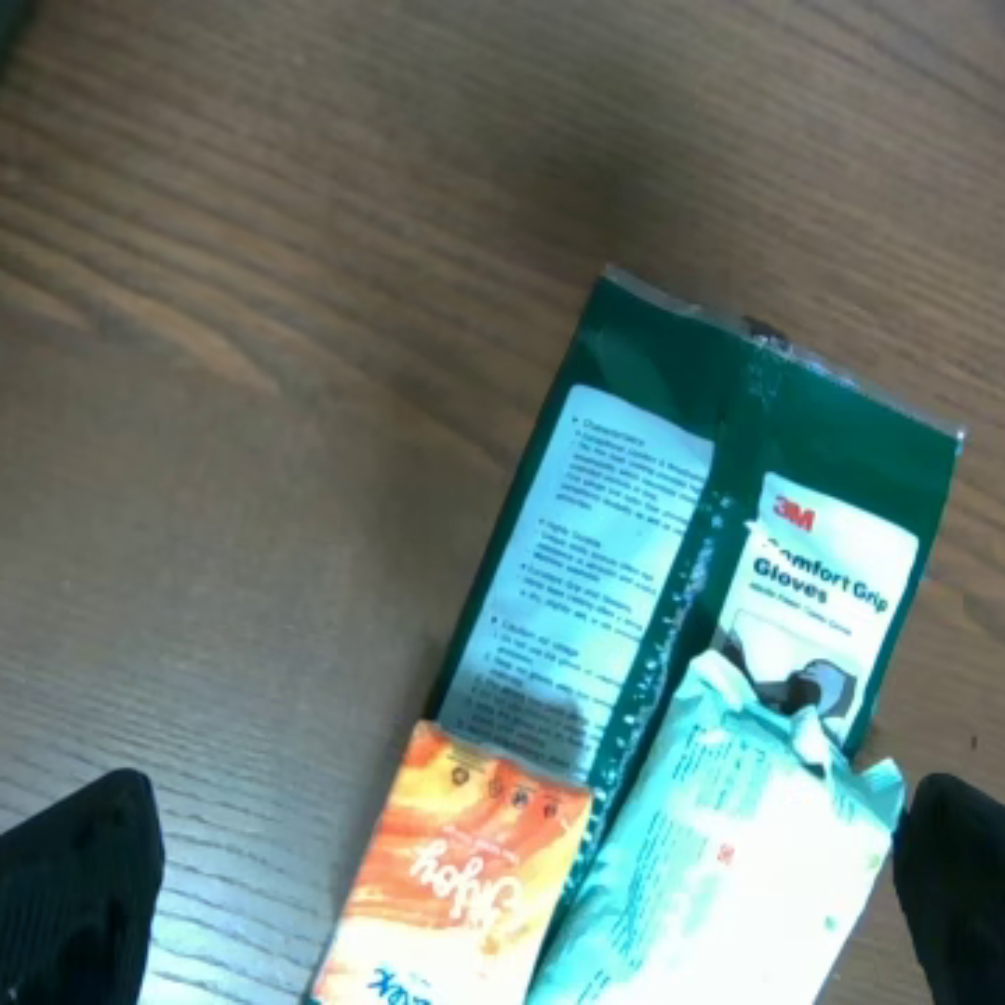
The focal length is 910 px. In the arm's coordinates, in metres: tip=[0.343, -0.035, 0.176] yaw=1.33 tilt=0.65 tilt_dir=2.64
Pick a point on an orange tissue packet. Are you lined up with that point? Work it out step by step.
Orange tissue packet: pixel (450, 903)
Where the gripper would land if lowered straight down: (399, 714)
Offset right in the image ≈ 0.012 m
Offset up in the image ≈ -0.044 m
Image right, in the arm's axes = (cos(yaw), sin(yaw)) = (cos(1.33), sin(1.33)) = (0.238, 0.971)
Image up, in the arm's axes = (-sin(yaw), cos(yaw)) = (-0.971, 0.238)
Move = offset right × image right + offset up × image up = 0.012 × (0.238, 0.971) + (-0.044) × (-0.971, 0.238) = (0.046, 0.001) m
Goal = tip + move = (0.343, -0.035) + (0.046, 0.001) = (0.389, -0.034) m
Distance to move = √(0.046² + 0.001²) = 0.046 m
Lined up (within 0.02 m)? 0.046 ≥ 0.02, so no
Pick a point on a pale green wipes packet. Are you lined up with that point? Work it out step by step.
Pale green wipes packet: pixel (743, 855)
Where the gripper would land if lowered straight down: (399, 714)
Offset right in the image ≈ 0.092 m
Offset up in the image ≈ -0.035 m
Image right, in the arm's axes = (cos(yaw), sin(yaw)) = (cos(1.33), sin(1.33)) = (0.238, 0.971)
Image up, in the arm's axes = (-sin(yaw), cos(yaw)) = (-0.971, 0.238)
Move = offset right × image right + offset up × image up = 0.092 × (0.238, 0.971) + (-0.035) × (-0.971, 0.238) = (0.056, 0.081) m
Goal = tip + move = (0.343, -0.035) + (0.056, 0.081) = (0.399, 0.046) m
Distance to move = √(0.056² + 0.081²) = 0.098 m
Lined up (within 0.02 m)? 0.098 ≥ 0.02, so no
